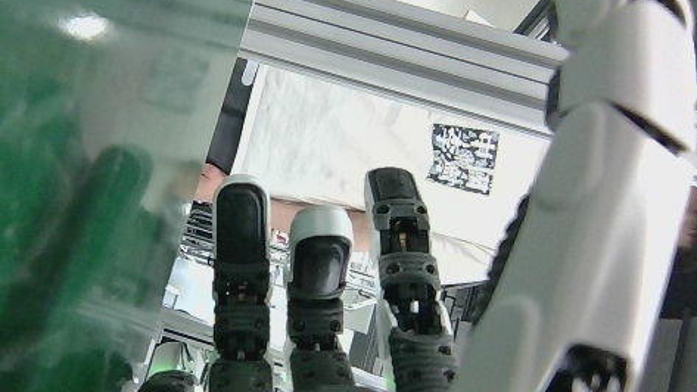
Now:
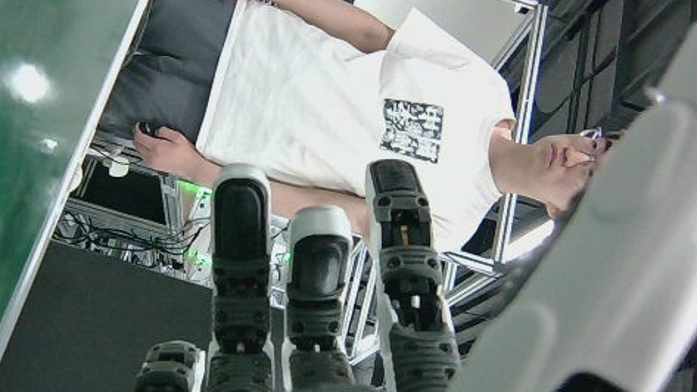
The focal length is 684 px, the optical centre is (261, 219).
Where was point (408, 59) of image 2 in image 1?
hidden
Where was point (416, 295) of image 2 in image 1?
moved
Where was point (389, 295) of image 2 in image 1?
moved
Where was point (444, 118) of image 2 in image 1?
[499, 144]
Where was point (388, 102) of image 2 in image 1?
[437, 128]
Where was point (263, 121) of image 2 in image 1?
[299, 154]
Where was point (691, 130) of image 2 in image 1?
moved
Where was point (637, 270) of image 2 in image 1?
moved
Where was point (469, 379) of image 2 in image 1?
on the gripper
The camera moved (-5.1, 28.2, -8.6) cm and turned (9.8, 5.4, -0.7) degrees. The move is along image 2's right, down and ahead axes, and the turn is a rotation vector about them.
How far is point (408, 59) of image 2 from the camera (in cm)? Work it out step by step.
Same point in image 1: hidden, so can't triangulate
Depth by eye: about 134.5 cm
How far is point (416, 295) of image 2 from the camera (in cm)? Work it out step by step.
Same point in image 1: it moved, so can't triangulate
Depth by eye: about 19.2 cm
